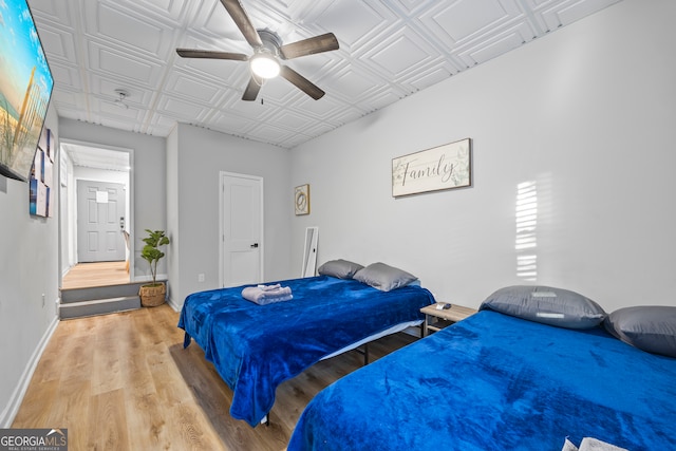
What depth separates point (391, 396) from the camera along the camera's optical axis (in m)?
1.08

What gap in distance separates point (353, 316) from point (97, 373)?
7.56ft

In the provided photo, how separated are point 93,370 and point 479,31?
14.5 ft

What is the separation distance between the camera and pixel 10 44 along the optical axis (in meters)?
1.29

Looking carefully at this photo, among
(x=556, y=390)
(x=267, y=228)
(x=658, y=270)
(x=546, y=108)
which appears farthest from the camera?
(x=267, y=228)

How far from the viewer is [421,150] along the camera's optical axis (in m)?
3.14

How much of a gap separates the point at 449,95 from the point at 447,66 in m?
0.30

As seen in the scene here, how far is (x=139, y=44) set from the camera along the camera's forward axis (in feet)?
7.78

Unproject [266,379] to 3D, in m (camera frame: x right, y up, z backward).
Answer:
(-0.46, -0.99, -1.74)

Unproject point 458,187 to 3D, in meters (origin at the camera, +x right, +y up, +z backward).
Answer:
(1.25, 0.39, -2.81)

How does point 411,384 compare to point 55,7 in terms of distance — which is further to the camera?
point 55,7

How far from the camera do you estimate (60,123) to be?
12.9 feet

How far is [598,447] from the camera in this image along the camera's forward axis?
2.52ft

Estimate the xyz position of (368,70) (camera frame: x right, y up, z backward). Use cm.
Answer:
(31, 158, -276)

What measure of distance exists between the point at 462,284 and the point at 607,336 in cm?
116

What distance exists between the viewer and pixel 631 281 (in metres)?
1.88

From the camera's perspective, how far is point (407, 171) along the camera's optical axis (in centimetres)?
326

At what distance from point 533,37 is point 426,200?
1663 mm

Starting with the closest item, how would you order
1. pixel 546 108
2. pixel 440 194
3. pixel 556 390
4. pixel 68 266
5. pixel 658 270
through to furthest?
pixel 556 390
pixel 658 270
pixel 546 108
pixel 440 194
pixel 68 266

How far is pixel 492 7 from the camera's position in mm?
2004

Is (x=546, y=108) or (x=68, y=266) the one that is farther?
(x=68, y=266)

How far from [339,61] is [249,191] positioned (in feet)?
9.43

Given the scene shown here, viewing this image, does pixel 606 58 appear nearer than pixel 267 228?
Yes
